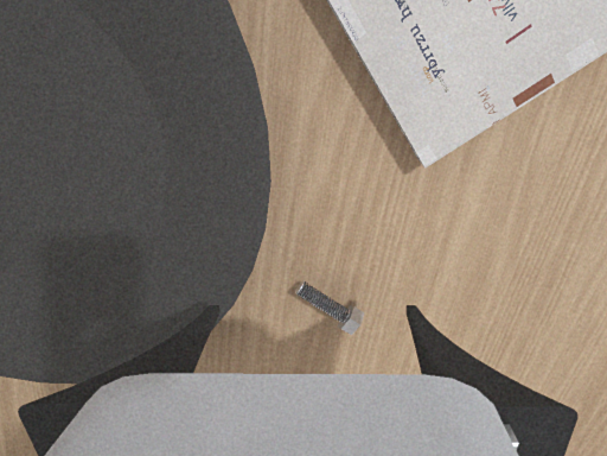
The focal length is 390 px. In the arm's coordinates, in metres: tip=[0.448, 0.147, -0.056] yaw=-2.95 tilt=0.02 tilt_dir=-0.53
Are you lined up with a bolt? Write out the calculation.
Bolt: at (332, 308)
Spot straight below the gripper: (318, 269)
Offset right in the image ~ 0.007 m
Offset up in the image ~ -0.017 m
Image right, in the arm's axes = (cos(yaw), sin(yaw)) = (cos(-2.95), sin(-2.95)) = (-0.982, -0.190)
Image up, in the arm's axes = (-sin(yaw), cos(yaw)) = (0.190, -0.982)
Move = offset right * image right + offset up * image up = 0.007 * (-0.982, -0.190) + (-0.017) * (0.190, -0.982) = (-0.010, 0.015) m
Goal = tip + move = (0.448, 0.147) + (-0.010, 0.015) = (0.438, 0.162) m
Length of the move = sqrt((-0.010)**2 + 0.015**2) = 0.018 m
Lined up (within 0.02 m)? 0.018 < 0.02, so yes
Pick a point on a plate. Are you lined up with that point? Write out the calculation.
Plate: at (97, 171)
Spot straight below the gripper: (318, 269)
Offset right in the image ~ -0.094 m
Offset up in the image ~ 0.047 m
Image right, in the arm's axes = (cos(yaw), sin(yaw)) = (cos(-2.95), sin(-2.95)) = (-0.982, -0.190)
Image up, in the arm's axes = (-sin(yaw), cos(yaw)) = (0.190, -0.982)
Move = offset right * image right + offset up * image up = -0.094 * (-0.982, -0.190) + 0.047 * (0.190, -0.982) = (0.101, -0.028) m
Goal = tip + move = (0.448, 0.147) + (0.101, -0.028) = (0.549, 0.119) m
Length of the move = sqrt(0.101**2 + (-0.028)**2) = 0.105 m
Lined up (within 0.02 m)? 0.105 >= 0.02, so no
